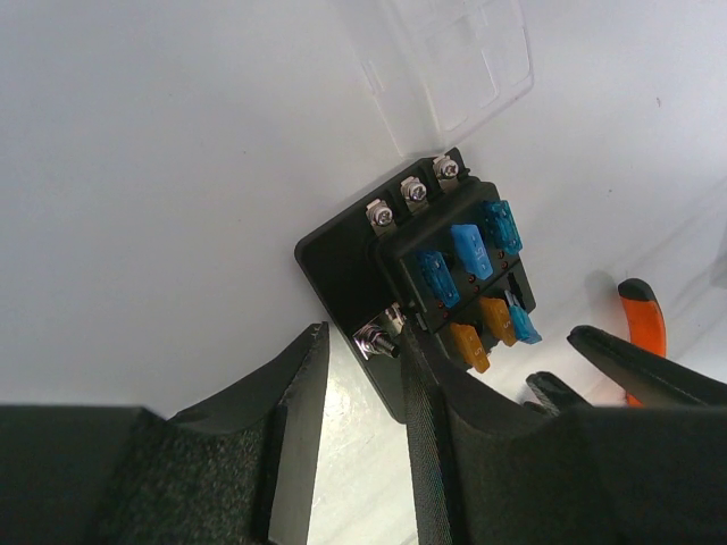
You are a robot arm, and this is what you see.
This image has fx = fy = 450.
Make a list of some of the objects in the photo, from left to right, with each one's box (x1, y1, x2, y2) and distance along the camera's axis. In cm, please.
1. clear plastic container: [331, 0, 533, 157]; 15.4 cm
2. blue wire connector: [505, 292, 542, 344]; 15.9 cm
3. orange and black pliers: [618, 278, 667, 406]; 22.7 cm

